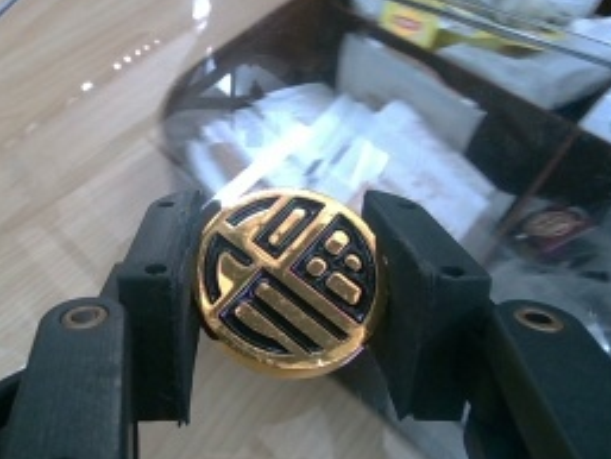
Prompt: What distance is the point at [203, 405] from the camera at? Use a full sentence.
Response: Measured from the camera, the point at [203, 405] is 19cm away.

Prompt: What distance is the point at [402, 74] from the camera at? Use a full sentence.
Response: Measured from the camera, the point at [402, 74] is 23cm away.

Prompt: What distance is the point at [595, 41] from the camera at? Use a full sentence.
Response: Measured from the camera, the point at [595, 41] is 26cm away.

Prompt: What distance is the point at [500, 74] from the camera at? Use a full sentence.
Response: Measured from the camera, the point at [500, 74] is 23cm away.

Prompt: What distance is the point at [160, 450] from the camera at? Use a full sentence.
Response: Measured from the camera, the point at [160, 450] is 18cm away.

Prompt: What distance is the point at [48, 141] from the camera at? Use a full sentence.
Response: Measured from the camera, the point at [48, 141] is 25cm away.

